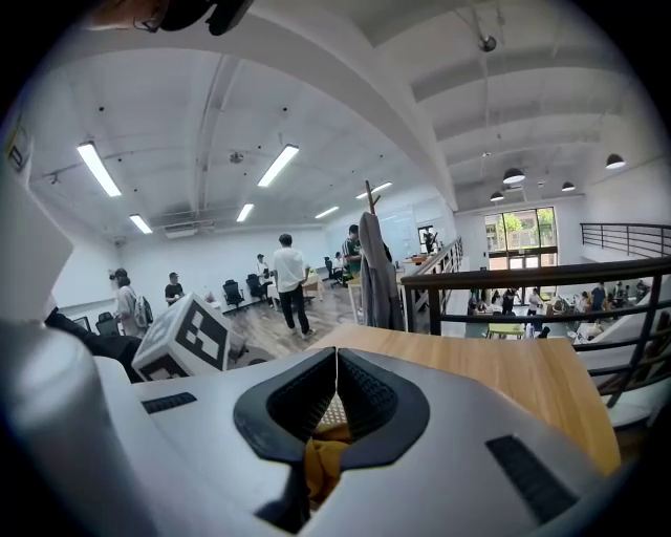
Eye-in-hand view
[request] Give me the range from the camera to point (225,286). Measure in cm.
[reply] about 430.8 centimetres
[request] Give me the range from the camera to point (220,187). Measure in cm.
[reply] about 312.4 centimetres
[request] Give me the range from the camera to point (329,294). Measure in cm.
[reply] about 467.9 centimetres
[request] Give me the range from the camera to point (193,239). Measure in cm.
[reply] about 389.6 centimetres
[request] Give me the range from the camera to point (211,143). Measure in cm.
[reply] about 162.0 centimetres
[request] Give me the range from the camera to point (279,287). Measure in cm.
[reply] about 257.6 centimetres
